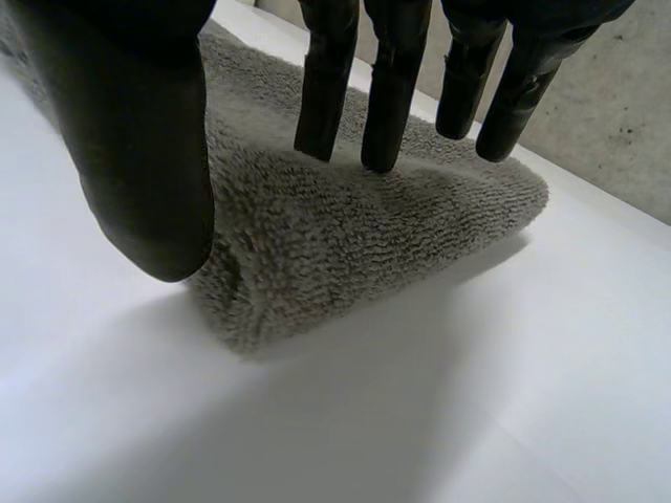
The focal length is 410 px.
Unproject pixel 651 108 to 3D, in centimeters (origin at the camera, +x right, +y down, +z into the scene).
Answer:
(39.9, -17.5, 51.1)

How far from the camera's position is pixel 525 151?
597 millimetres

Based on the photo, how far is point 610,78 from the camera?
0.532 m

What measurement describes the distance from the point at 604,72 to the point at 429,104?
0.764ft

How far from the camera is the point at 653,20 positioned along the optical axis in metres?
0.494

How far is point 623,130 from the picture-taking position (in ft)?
1.754

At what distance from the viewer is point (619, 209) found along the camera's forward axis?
503 millimetres

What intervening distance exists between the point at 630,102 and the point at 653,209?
0.141m

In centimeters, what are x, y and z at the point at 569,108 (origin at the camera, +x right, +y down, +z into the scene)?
(33.1, -19.4, 56.9)

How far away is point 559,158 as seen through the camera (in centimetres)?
58.8

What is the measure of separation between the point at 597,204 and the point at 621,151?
11.8 cm

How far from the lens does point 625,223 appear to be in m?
0.455

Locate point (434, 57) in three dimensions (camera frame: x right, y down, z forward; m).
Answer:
(0.171, -0.318, 0.683)

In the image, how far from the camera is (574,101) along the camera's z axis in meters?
0.565

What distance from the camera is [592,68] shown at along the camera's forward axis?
21.38 inches
